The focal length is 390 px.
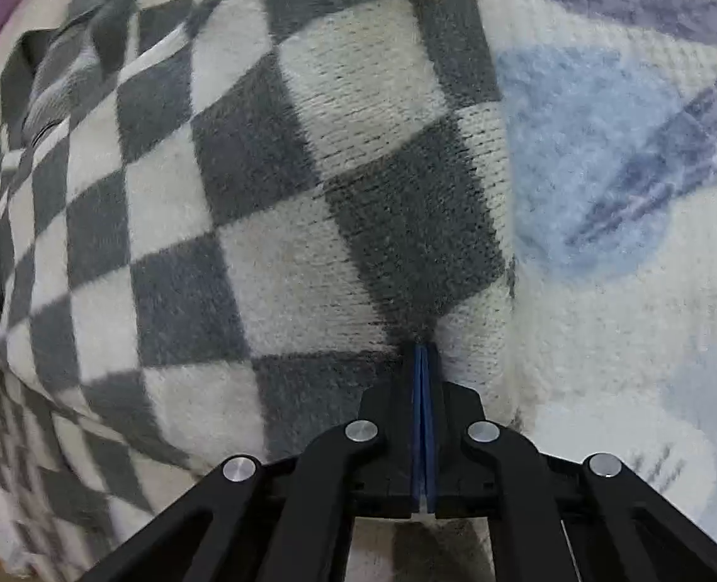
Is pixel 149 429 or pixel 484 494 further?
pixel 149 429

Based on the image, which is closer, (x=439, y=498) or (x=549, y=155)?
(x=439, y=498)

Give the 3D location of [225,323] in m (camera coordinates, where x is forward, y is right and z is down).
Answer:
(0.136, -0.049, 0.012)

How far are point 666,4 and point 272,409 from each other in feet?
0.804

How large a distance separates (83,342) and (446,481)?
0.189m

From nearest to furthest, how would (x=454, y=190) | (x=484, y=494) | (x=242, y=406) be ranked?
(x=484, y=494), (x=454, y=190), (x=242, y=406)

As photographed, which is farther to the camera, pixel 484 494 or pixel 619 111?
pixel 619 111

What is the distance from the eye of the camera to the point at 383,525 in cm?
11.2

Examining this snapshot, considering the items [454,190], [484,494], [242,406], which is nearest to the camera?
[484,494]

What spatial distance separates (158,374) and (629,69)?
0.233 metres

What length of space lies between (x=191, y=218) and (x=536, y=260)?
130mm

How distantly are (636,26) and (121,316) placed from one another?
0.867 ft

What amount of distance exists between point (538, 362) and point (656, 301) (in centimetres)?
5.2

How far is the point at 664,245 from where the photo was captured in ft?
0.363

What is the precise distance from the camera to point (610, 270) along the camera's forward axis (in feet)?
0.387

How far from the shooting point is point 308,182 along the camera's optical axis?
117mm

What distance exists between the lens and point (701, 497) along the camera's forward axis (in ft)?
0.350

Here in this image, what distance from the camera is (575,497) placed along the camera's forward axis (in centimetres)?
6.0

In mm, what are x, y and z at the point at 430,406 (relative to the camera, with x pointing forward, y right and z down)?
(89, 16, 28)

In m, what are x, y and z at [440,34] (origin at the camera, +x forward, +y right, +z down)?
(0.103, 0.024, -0.082)

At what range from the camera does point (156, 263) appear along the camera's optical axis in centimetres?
14.8

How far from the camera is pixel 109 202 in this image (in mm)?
160

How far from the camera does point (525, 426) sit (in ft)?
0.427
